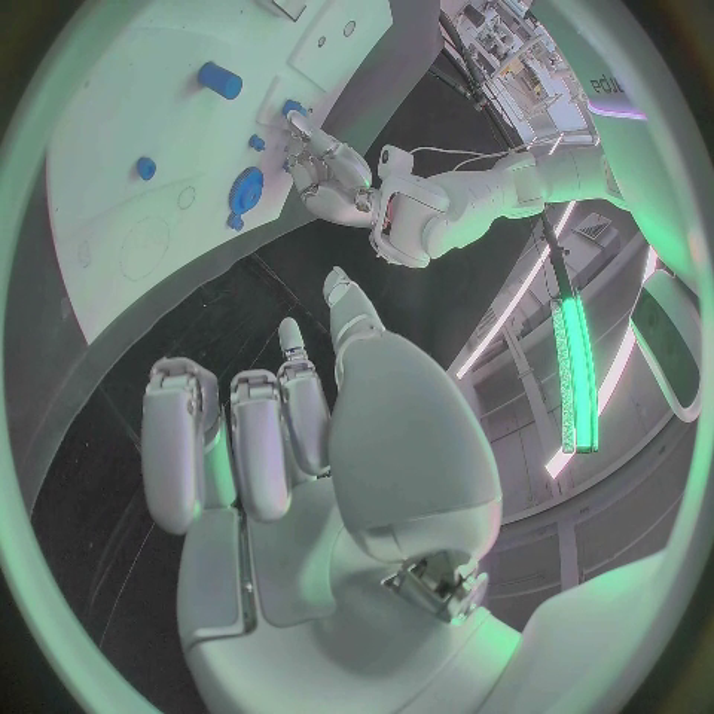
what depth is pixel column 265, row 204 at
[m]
About 0.314 m.
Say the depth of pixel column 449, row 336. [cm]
About 117.3 cm.
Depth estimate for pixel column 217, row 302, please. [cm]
About 68.8 cm.
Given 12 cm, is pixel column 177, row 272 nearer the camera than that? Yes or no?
No.
